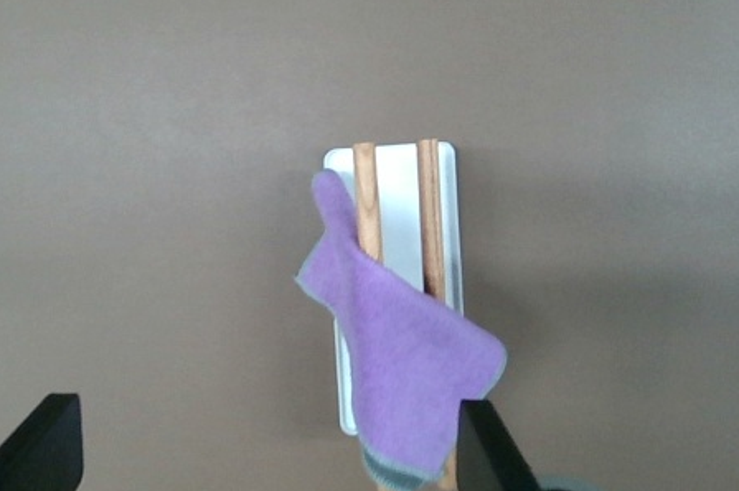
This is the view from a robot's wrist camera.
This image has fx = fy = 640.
> how far the towel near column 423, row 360 from gripper fingers
around 26.5 centimeters
